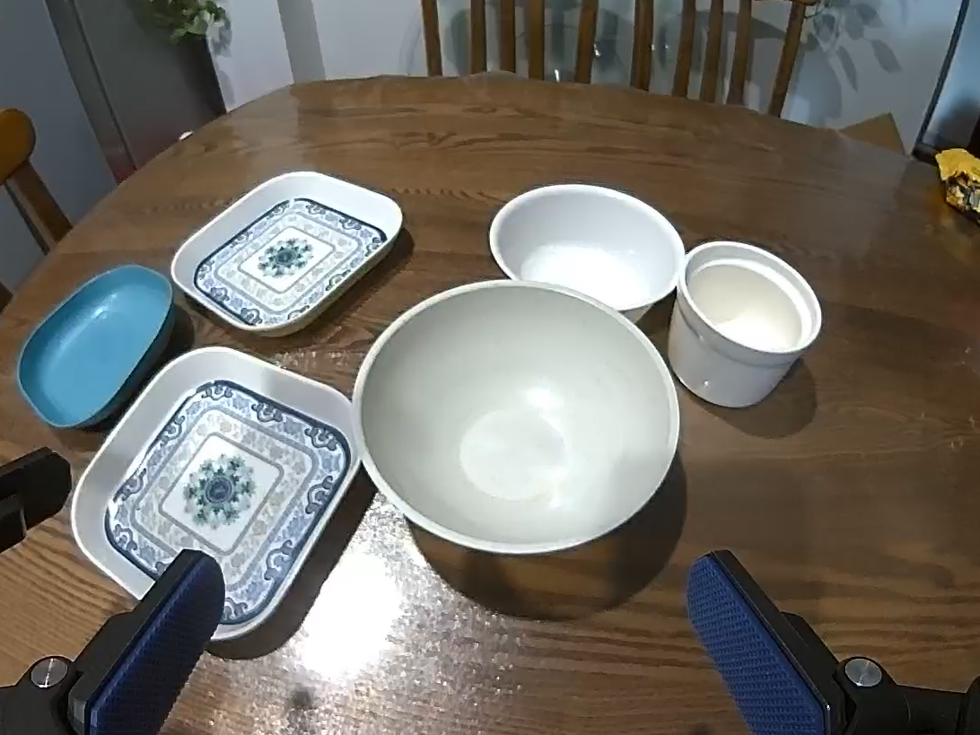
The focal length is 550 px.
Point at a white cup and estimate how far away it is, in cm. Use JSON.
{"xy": [746, 323], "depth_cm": 28.9}
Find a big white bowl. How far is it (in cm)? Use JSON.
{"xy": [517, 417], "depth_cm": 28.3}
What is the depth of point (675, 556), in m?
0.244
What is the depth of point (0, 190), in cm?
100.7
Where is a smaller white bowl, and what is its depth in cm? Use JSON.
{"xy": [586, 249], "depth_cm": 35.0}
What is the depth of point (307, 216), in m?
0.402
